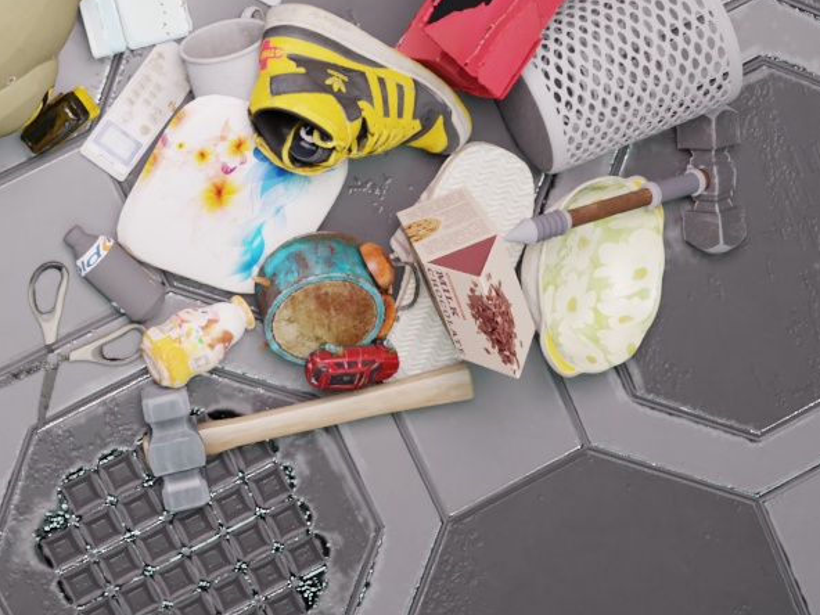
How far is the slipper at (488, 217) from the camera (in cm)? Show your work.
Opposite edges: (477, 142), (476, 365)
Real size parallel to the image plane: about 21.8 cm
Apparent size = sqrt((477 - 476)^2 + (365 - 142)^2) = 223 px
Focal length: about 1270 px
Depth = focal length * real size / apparent size = 1270 * 21.8 / 223 = 124.2 cm
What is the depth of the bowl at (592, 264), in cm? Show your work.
Opposite edges: (595, 178), (594, 373)
Real size parallel to the image plane: about 19.1 cm
Apparent size = sqrt((595 - 594)^2 + (373 - 178)^2) = 195 px
Depth = focal length * real size / apparent size = 1270 * 19.1 / 195 = 124.4 cm
